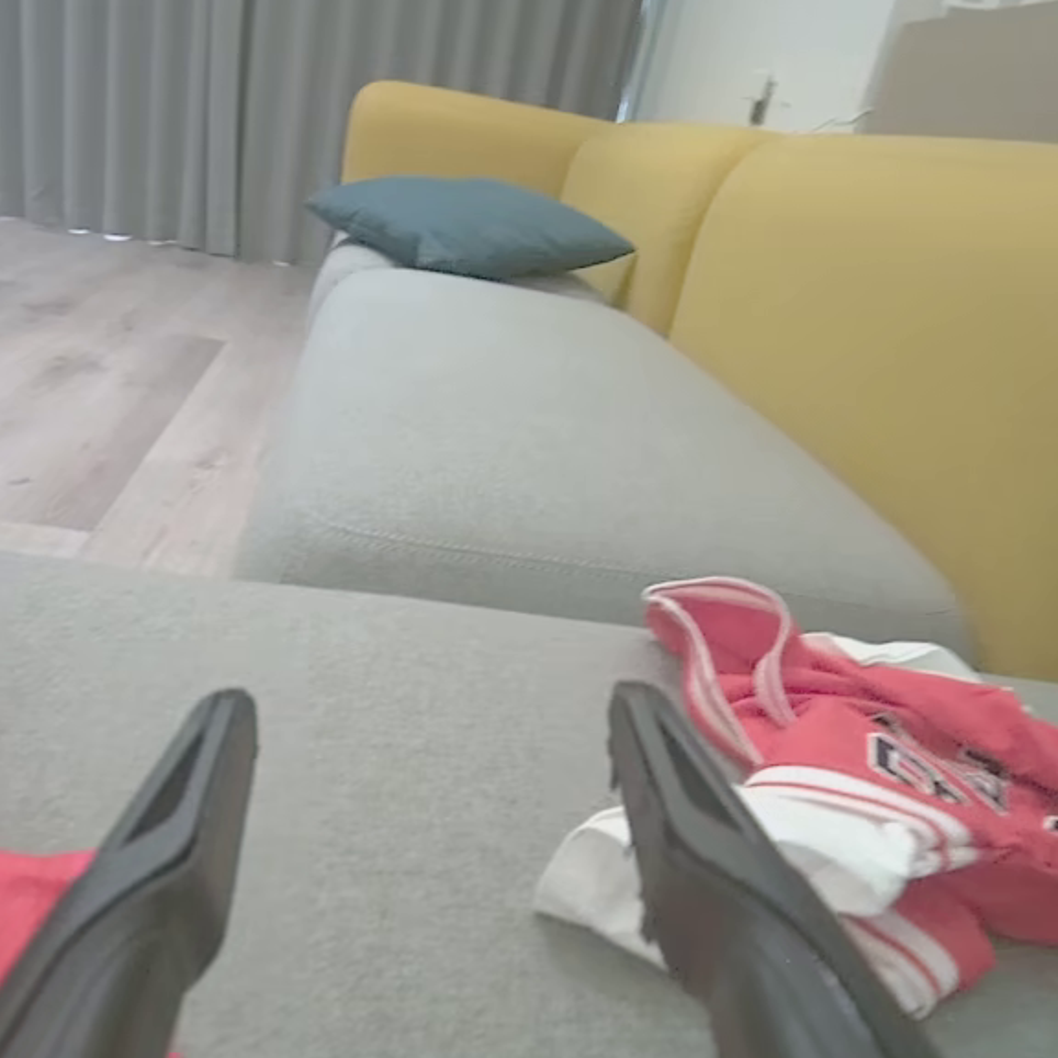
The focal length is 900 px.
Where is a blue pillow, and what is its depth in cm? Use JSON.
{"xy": [463, 226], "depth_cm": 157.6}
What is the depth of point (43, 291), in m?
2.447
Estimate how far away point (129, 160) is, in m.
3.299
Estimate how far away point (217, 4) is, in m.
3.067
